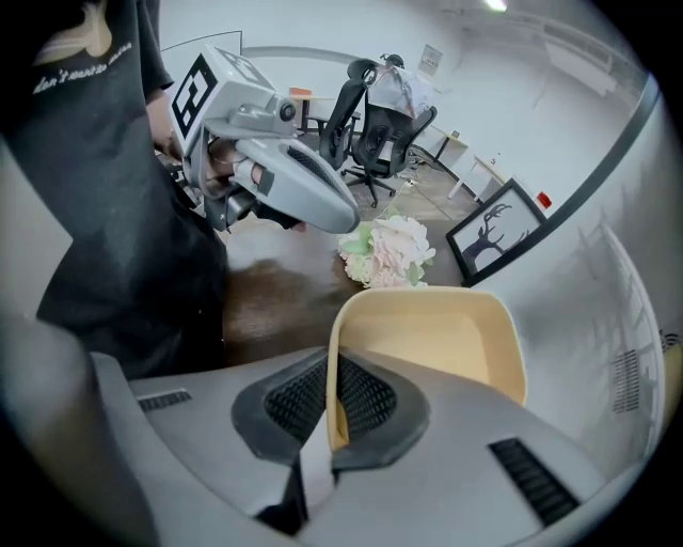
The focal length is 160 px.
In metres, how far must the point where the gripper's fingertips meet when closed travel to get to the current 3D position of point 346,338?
0.026

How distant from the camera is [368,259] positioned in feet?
0.716

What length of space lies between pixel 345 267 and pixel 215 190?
0.200 meters

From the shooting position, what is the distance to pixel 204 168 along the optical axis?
0.084 m

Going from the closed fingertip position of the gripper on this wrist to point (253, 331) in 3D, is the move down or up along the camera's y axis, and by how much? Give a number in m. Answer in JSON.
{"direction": "down", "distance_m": 0.028}

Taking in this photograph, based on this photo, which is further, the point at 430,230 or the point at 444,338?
the point at 430,230

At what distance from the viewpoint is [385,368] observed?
7.4 centimetres

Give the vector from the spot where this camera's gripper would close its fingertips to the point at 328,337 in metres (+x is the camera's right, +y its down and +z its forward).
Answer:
(-0.007, 0.036, 0.095)

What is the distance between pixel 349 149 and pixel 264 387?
174.9cm

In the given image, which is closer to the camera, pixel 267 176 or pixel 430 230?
pixel 267 176

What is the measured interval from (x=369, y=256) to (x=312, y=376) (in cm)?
16.8

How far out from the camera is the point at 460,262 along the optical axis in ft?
1.049

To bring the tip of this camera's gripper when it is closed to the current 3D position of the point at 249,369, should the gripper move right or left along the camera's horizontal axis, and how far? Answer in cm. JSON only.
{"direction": "left", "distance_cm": 3.6}

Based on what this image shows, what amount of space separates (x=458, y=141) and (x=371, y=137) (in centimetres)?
259.8

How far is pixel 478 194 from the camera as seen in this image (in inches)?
89.46

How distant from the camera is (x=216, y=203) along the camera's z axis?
0.126 metres

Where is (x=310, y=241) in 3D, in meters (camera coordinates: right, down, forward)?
(-0.049, -0.047, 0.273)

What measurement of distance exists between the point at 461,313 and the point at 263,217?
24.0 centimetres

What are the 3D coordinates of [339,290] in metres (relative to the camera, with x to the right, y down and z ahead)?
(0.002, 0.031, 0.239)

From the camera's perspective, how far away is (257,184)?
0.335 ft

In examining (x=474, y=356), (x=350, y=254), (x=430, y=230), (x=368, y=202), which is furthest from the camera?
(x=368, y=202)

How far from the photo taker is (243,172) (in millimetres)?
97

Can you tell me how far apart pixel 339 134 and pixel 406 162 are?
0.633 metres

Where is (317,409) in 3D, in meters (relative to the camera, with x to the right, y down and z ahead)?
(-0.012, 0.084, 0.078)

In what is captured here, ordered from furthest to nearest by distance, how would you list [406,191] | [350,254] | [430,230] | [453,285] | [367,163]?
[406,191] → [367,163] → [430,230] → [453,285] → [350,254]

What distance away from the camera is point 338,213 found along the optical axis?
0.111 meters

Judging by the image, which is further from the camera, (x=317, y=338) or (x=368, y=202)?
(x=368, y=202)
